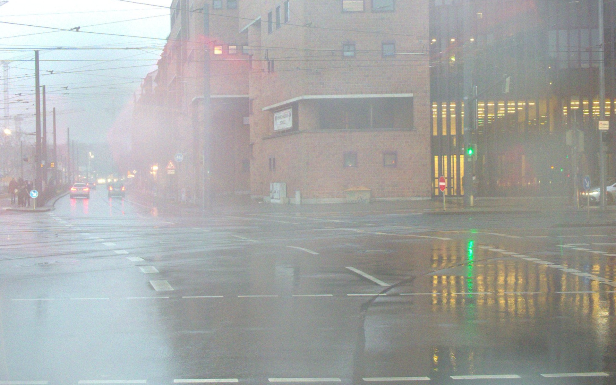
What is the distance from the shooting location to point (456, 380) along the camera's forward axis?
27.1 feet

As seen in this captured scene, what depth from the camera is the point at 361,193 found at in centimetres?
6518

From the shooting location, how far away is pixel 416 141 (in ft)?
218

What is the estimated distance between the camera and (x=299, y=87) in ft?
231

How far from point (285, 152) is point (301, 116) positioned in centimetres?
503

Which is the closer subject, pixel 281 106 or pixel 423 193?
pixel 423 193

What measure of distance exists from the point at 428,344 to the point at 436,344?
0.11 meters

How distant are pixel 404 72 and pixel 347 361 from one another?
5843 centimetres

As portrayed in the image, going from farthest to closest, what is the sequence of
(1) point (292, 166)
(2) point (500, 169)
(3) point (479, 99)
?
1. (1) point (292, 166)
2. (2) point (500, 169)
3. (3) point (479, 99)

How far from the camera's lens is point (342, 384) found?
816 centimetres

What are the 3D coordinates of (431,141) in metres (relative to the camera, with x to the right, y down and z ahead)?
(7.56, -2.83, 66.30)

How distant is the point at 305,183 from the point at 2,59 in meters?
34.6

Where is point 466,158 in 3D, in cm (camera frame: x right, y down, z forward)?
(967, -177, 6621)

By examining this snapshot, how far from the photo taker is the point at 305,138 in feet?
225

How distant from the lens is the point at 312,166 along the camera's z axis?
6681cm

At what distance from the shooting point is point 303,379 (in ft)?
27.5

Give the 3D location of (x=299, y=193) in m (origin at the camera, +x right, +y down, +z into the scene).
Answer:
(-0.44, 0.33, 70.52)

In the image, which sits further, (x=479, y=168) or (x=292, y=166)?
(x=292, y=166)

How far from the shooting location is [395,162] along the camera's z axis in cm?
6654

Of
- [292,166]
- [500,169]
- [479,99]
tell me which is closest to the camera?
[479,99]

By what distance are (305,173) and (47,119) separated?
18.0 m

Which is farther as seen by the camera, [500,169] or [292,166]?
[292,166]

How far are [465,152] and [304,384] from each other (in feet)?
194
